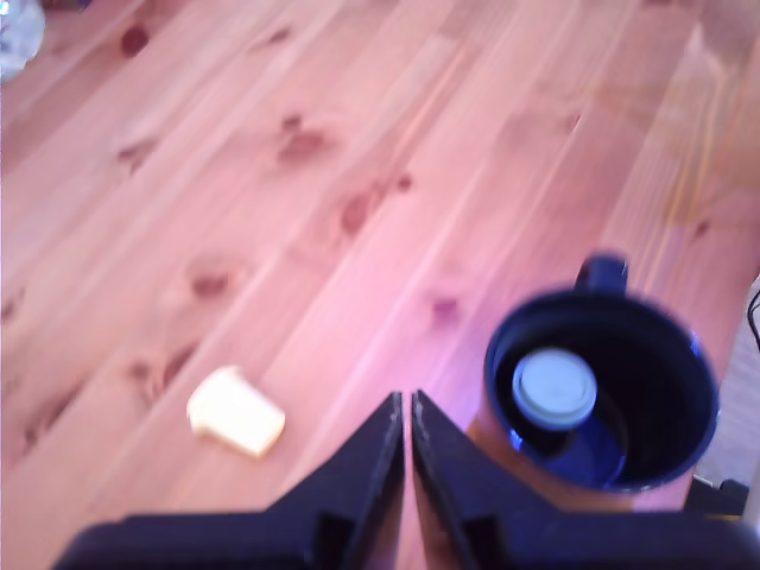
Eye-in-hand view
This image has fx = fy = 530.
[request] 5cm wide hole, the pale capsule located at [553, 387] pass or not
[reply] Yes.
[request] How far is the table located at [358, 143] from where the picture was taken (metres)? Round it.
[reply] Approx. 0.39m.
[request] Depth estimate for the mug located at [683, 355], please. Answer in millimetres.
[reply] Approx. 207mm.
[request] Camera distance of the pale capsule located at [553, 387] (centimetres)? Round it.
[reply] Approx. 24cm.
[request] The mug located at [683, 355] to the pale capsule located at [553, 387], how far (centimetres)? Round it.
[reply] Approx. 5cm.
